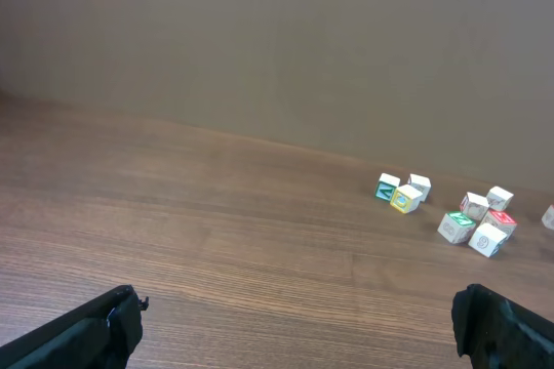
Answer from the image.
### Between the baseball-marked cube at pixel (458, 224) and the football-marked cube at pixel (389, 180), how far is it?
0.116 m.

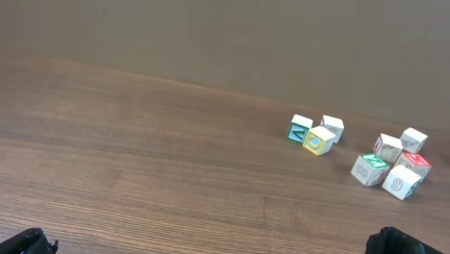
### Between the baseball-marked cube at pixel (401, 182) and the ball-marked cube at pixel (318, 143), how far is it?
0.117 m.

